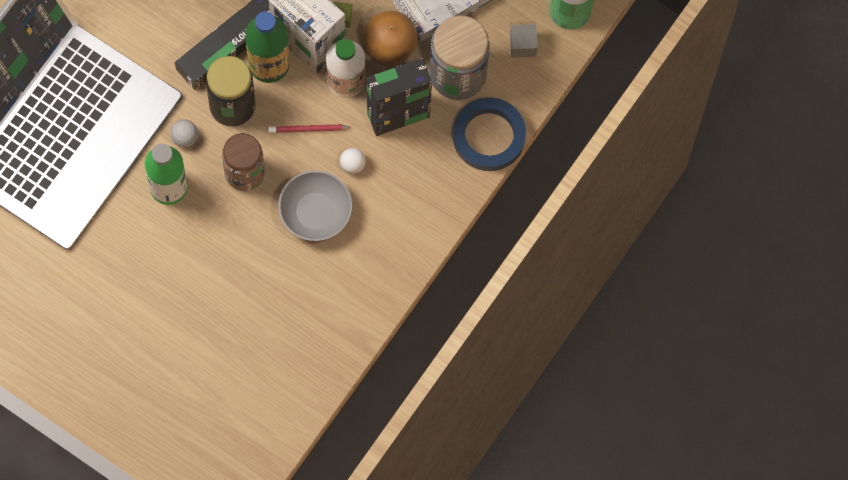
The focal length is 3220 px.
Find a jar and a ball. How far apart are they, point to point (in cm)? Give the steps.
Jar: at (243, 162), depth ~ 484.2 cm
Ball: at (184, 133), depth ~ 492.6 cm
Gap across the image ~ 10.6 cm
Depth gap = 492.6 - 484.2 = 8.4 cm
Distance = sqrt(gap across the image**2 + depth gap**2) = sqrt(10.6**2 + 8.4**2) = 13.5 cm
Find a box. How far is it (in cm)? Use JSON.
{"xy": [399, 97], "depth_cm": 483.4}
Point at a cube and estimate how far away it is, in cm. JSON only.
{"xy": [523, 40], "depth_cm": 498.1}
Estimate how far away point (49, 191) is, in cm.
492.7
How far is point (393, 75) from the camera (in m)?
4.822
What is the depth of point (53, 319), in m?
4.883
